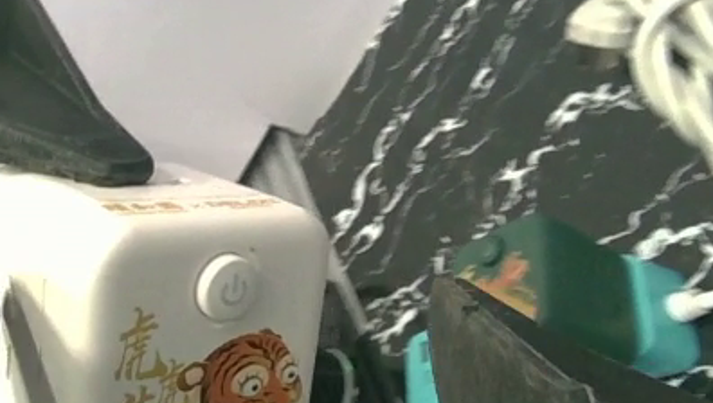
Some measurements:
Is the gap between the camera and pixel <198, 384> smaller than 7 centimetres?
no
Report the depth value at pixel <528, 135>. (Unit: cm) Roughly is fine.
about 50 centimetres
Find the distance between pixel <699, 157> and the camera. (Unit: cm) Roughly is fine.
about 40 centimetres
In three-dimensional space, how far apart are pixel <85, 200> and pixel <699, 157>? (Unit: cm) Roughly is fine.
about 34 centimetres
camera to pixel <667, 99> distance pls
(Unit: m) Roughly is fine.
about 0.36 metres
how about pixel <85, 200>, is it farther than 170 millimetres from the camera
no
